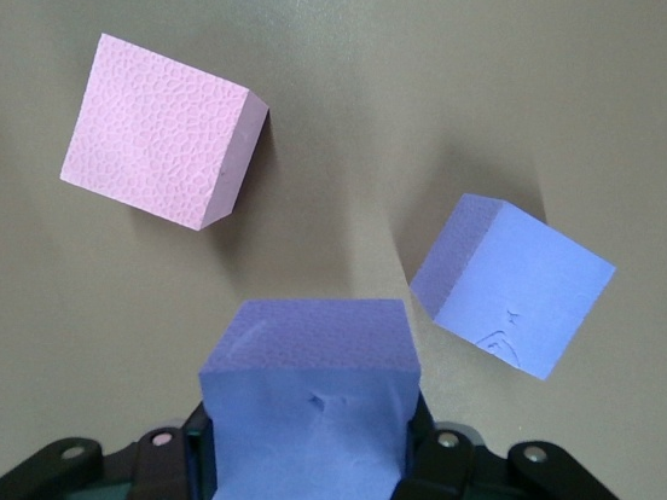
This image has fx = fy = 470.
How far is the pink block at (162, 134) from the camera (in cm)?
18.7
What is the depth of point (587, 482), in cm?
9.8
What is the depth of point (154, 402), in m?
0.267
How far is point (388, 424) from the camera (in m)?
0.125
